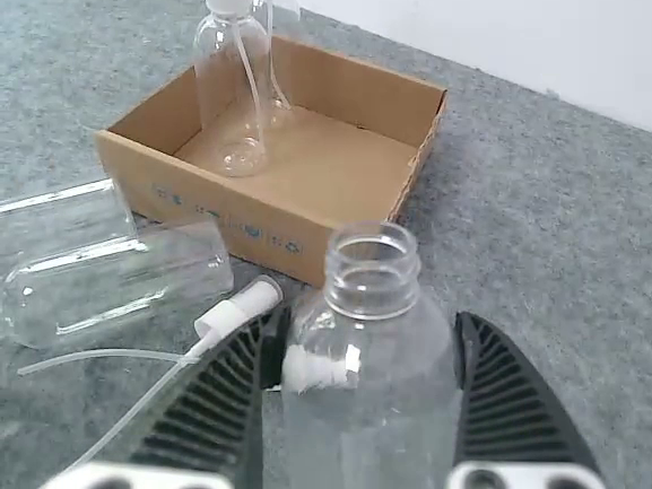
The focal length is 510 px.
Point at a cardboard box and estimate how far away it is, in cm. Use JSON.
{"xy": [345, 166], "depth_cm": 35.6}
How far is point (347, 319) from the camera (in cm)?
10.8
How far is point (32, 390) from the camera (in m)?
0.22
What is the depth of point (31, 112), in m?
0.35
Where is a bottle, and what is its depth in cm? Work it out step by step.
Position in the image: (370, 392)
Endpoints: (285, 355), (453, 355)
Size in pixels = 453 - 285 = 168 px
Physical size: about 3.8 cm
Depth = focal length * physical size / size in pixels = 510 * 3.8 / 168 = 11.5 cm
